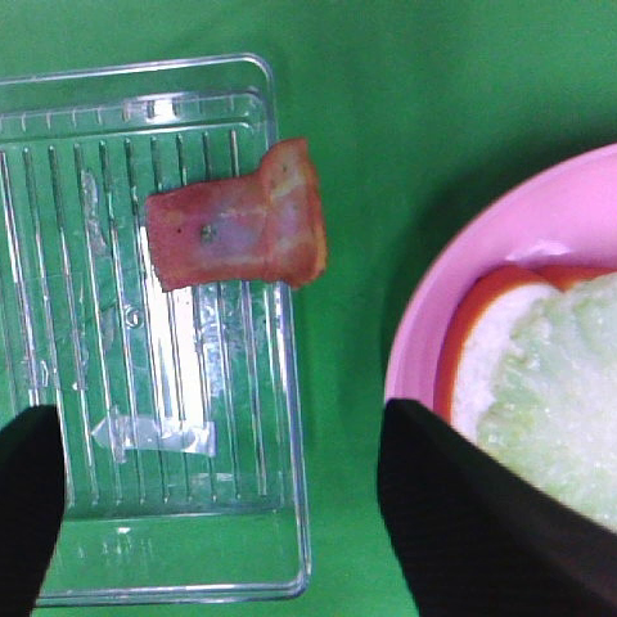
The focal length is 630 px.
(1) Looking at this image, is the reddish bacon strip located at 253,225 placed to the right or the left of the pink plate located at 568,215?
Solution: left
(2) Would the fingertips end up beyond the pink plate located at 568,215 if the gripper moved forward exactly 0.2 m? (Y/N)
Solution: Y
